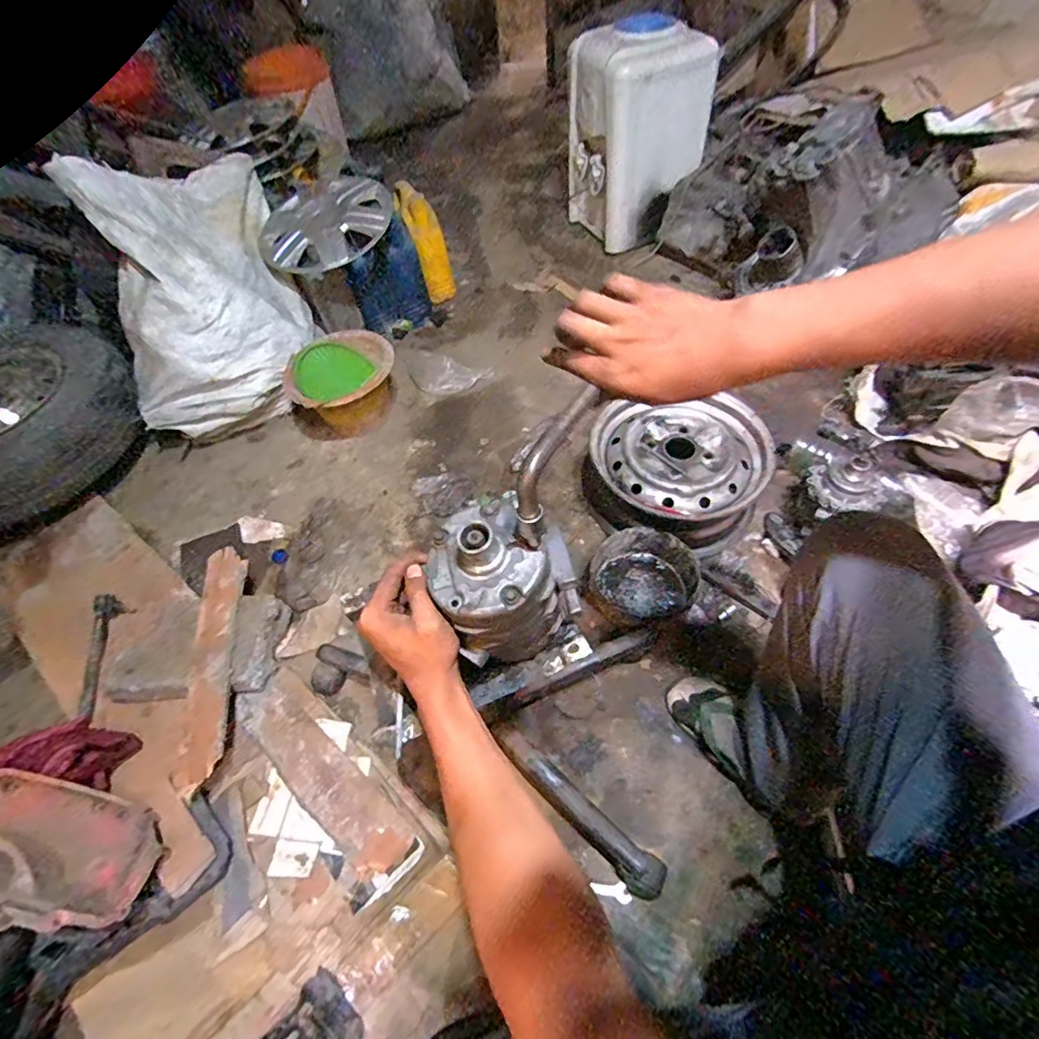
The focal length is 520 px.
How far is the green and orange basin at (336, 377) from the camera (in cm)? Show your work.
Endpoints: (283, 383), (390, 383)
Real size ≈ 25.7 cm
Size in the image = 390 − 283 = 107 px
Depth = focal length × real size ÷ size in the image = 520 × 25.7 ÷ 107 = 124.9 cm
